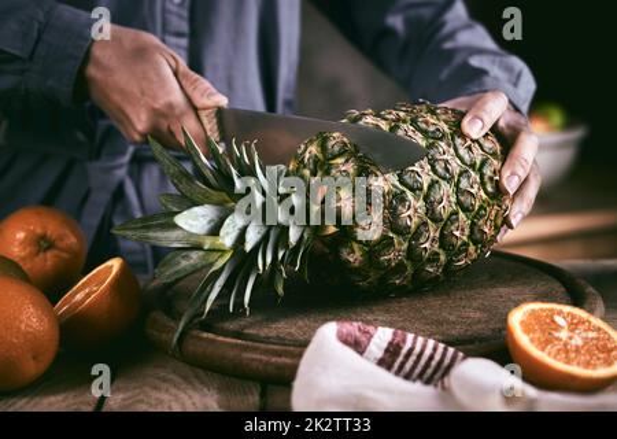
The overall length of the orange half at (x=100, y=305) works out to 70 millimeters.
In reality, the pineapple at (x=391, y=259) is 114 millimeters wide.
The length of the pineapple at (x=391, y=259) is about 293 millimeters.
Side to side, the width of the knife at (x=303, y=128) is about 40 millimeters.
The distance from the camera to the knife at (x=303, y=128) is 906 millimeters.
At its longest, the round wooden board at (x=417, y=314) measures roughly 335 millimeters.
